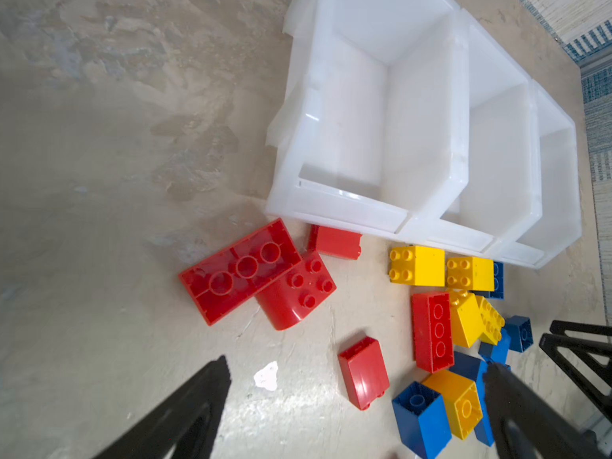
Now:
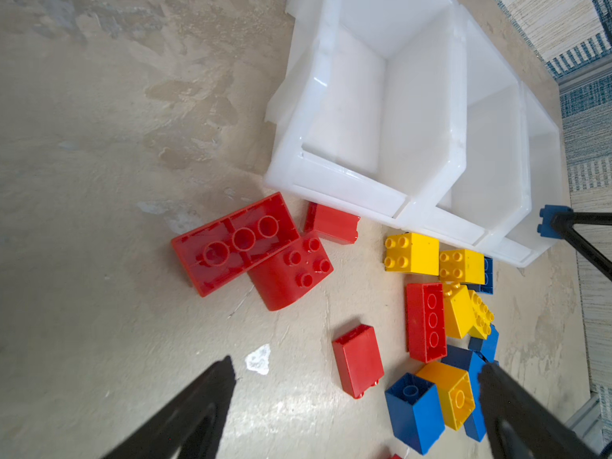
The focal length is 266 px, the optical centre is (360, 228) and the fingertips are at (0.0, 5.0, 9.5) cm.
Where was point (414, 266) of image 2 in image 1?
[419, 279]
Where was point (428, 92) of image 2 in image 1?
[429, 104]
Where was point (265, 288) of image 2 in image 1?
[271, 309]
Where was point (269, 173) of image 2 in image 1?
[269, 200]
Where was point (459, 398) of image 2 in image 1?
[466, 408]
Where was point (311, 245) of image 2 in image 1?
[313, 266]
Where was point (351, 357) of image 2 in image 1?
[357, 370]
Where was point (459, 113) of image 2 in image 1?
[461, 125]
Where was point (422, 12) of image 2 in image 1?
[421, 19]
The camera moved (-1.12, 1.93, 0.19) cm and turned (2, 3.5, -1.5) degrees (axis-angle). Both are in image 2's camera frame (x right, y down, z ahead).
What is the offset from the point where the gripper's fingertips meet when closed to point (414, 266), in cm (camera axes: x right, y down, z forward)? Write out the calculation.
In image 1: (419, 279)
Lens distortion: small
With the camera's turn undone = (419, 279) rotated by (-2, -3.5, 1.5) degrees = (401, 289)
Disparity in y = 289 - 266 = 23 px
Pixels from centre = 289 - 228 = 61 px
Depth = (focal length × move down - pixels from centre × move ahead) / disparity = (266 × 1.93 - 61 × 0.19) / 23 = (513.38 - 11.59) / 23 = 501.79 / 23 = 21.8 cm
Right of the camera ≈ 4.5 cm
Down from the camera ≈ 2.9 cm
Offset = (right, down, depth) - fingertips = (4.5, 2.9, 21.8) - (0.0, 5.0, 9.5) = (4.5, -2.1, 12.3) cm
If I closed now, would that point be between the fingertips? no
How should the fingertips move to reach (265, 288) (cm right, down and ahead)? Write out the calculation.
In image 1: (271, 309)
Lens distortion: small
With the camera's turn undone = (271, 309) rotated by (-2, -3.5, 1.5) degrees = (249, 319)
Disparity in y = 319 - 288 = 31 px
Pixels from centre = 319 - 228 = 91 px
Depth = (focal length × move down - pixels from centre × move ahead) / disparity = (266 × 1.93 - 91 × 0.19) / 31 = (513.38 - 17.29) / 31 = 496.09 / 31 = 16.0 cm
Right of the camera ≈ -5.7 cm
Down from the camera ≈ 3.4 cm
Offset = (right, down, depth) - fingertips = (-5.7, 3.4, 16.0) - (0.0, 5.0, 9.5) = (-5.7, -1.6, 6.5) cm
If I closed now, would that point be between the fingertips? no
